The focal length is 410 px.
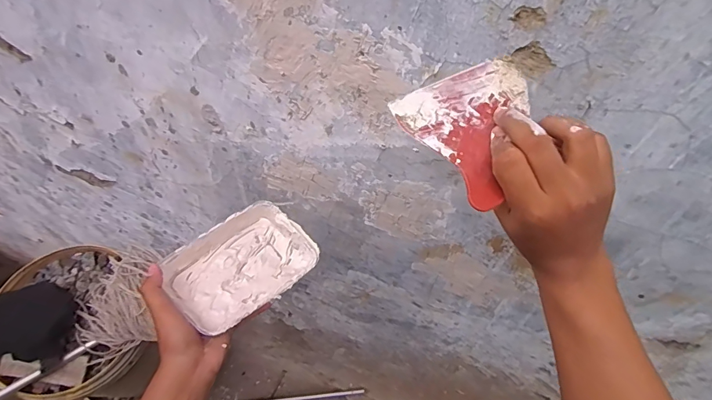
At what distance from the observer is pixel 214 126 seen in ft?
1.946

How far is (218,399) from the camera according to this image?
144.9 centimetres

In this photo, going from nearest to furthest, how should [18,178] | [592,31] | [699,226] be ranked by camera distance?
[592,31] → [699,226] → [18,178]

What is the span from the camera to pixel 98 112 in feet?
2.174

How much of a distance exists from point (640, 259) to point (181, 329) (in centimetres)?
56.4

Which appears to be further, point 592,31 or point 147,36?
point 147,36

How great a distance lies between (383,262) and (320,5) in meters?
0.455

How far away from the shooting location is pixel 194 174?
70.3 cm

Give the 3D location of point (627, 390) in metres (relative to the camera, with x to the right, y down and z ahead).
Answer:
(0.204, 0.143, 0.309)

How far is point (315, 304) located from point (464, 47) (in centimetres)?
72.0

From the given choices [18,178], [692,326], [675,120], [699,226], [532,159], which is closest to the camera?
[532,159]

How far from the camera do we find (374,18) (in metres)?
0.397

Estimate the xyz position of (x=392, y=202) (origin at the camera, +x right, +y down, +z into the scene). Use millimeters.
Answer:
(52, 3, 595)

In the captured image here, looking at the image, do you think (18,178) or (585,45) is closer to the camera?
(585,45)

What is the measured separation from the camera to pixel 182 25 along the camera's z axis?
47.5cm

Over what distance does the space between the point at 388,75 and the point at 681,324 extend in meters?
0.571

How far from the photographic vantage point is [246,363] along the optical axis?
1533 mm

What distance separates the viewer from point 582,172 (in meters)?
0.282

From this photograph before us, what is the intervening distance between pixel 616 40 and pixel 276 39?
325 mm

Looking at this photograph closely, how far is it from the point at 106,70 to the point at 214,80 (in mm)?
179

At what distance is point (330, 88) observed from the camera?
1.558 feet

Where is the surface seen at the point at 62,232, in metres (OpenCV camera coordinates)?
(-0.816, 0.090, 1.146)

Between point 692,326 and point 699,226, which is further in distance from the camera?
point 692,326
